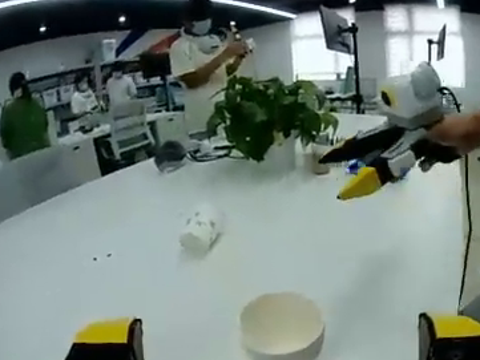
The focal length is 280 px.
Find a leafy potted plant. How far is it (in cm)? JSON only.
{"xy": [262, 114], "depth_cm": 75.3}
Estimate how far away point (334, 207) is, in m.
0.634
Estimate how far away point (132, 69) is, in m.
4.741
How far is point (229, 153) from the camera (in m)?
1.118
